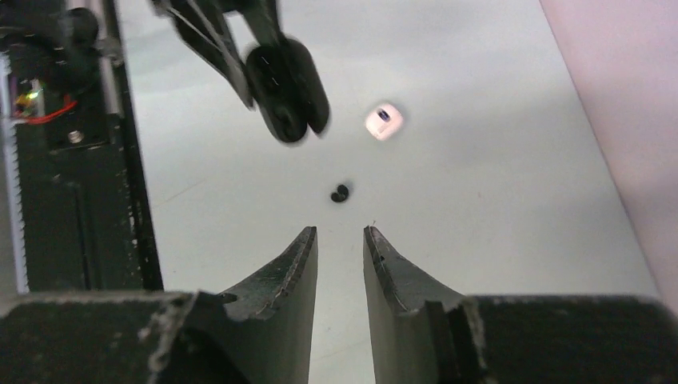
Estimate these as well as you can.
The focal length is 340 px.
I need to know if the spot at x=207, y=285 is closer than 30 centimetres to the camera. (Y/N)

N

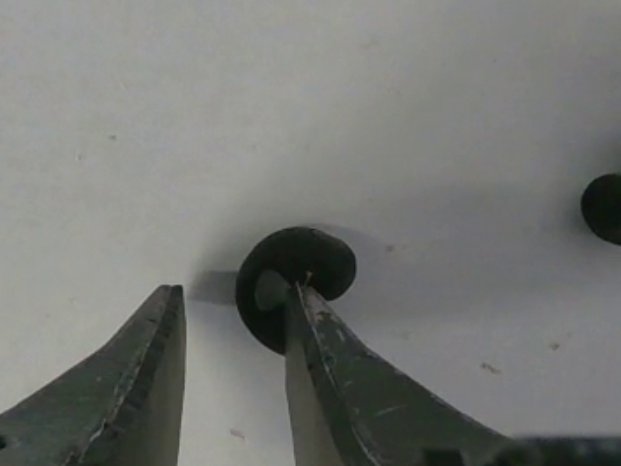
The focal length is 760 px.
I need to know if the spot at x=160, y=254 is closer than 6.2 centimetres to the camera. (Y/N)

N

